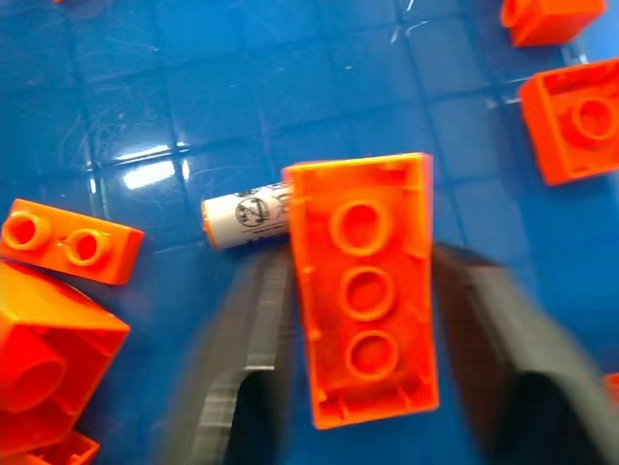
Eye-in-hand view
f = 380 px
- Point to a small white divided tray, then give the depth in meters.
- I can't answer that: there isn't a small white divided tray in the photo.
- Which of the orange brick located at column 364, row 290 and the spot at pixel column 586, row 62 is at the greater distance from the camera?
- My answer is the spot at pixel column 586, row 62.
